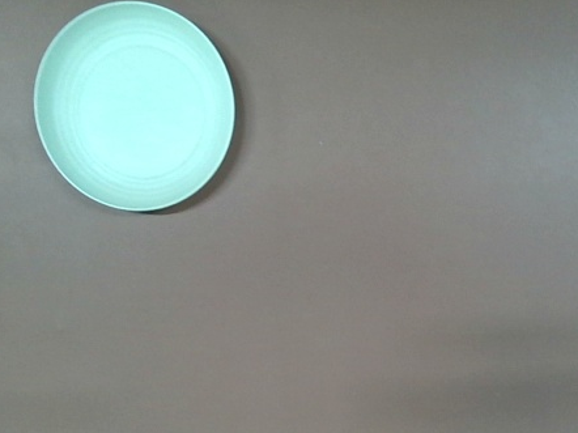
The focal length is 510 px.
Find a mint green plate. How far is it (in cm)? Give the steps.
Position in the image: (134, 97)
Endpoints: (134, 1), (134, 209)
Span in the image = 209 - 1 = 208 px
Physical span: about 22.6 cm
Distance = focal length * physical span / span in the image = 510 * 22.6 / 208 = 55.4 cm
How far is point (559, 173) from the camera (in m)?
0.59
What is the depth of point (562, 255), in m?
0.60
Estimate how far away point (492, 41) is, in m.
0.57
